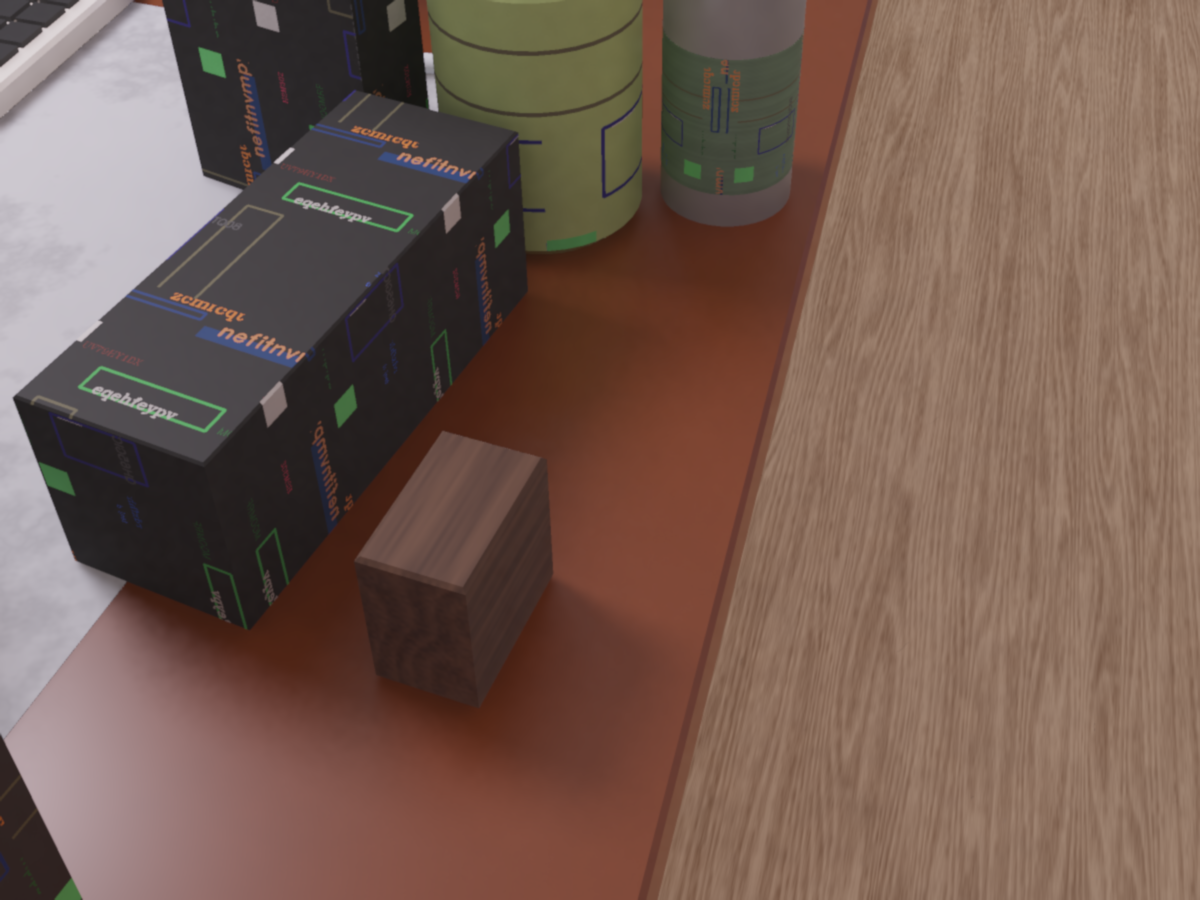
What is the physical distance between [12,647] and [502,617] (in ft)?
0.50

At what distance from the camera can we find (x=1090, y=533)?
1576mm

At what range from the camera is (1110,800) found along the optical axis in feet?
4.42

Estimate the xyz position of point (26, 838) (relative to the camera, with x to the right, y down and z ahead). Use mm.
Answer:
(-122, 82, 323)

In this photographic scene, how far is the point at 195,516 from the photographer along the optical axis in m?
0.43

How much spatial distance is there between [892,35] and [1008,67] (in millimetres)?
185

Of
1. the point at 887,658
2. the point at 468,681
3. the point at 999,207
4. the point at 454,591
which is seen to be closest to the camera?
the point at 454,591

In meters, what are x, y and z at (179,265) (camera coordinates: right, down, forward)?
(-0.132, -0.058, 0.477)

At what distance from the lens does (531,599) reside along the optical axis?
46.2 cm

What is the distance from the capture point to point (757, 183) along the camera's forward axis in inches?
23.50

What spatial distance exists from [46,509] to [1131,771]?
3.682 ft

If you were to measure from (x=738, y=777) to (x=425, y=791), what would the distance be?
0.98 metres

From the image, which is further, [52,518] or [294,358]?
[52,518]

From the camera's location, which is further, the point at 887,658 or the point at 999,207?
the point at 999,207

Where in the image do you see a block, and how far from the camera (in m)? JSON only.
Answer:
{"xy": [457, 567], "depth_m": 0.410}

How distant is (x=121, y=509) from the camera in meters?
0.45

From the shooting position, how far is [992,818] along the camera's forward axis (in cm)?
133.6

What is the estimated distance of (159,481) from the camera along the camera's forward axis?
1.408 ft
